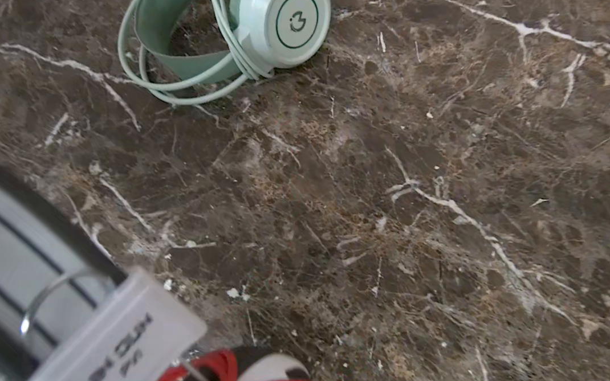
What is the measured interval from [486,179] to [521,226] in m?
0.054

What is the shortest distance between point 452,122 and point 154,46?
1.064ft

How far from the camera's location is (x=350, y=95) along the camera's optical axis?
1.363 ft

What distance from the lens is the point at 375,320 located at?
0.329 m

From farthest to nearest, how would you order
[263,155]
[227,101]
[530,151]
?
[227,101] → [263,155] → [530,151]

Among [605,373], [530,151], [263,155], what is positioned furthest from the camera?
[263,155]

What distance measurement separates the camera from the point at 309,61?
1.451ft

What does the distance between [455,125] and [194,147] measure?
274 millimetres

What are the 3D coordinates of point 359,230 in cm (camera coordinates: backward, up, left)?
(-36.1, -3.6, -5.4)

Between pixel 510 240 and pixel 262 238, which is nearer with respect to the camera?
pixel 510 240

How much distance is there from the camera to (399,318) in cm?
32.5

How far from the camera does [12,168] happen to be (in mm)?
475

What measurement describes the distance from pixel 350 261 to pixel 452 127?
0.165 m

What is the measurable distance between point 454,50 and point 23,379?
422 millimetres

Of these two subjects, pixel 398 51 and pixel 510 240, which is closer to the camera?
pixel 510 240

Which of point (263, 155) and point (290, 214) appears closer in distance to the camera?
point (290, 214)

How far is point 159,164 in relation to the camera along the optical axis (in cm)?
43.7

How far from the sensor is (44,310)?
122mm

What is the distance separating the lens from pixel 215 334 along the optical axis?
0.360 metres

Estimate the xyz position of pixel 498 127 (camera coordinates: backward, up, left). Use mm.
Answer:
(-364, 60, -199)

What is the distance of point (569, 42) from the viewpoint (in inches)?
14.85

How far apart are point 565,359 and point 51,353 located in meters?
0.337

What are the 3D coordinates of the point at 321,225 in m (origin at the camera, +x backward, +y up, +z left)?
(-0.371, -0.032, -0.019)
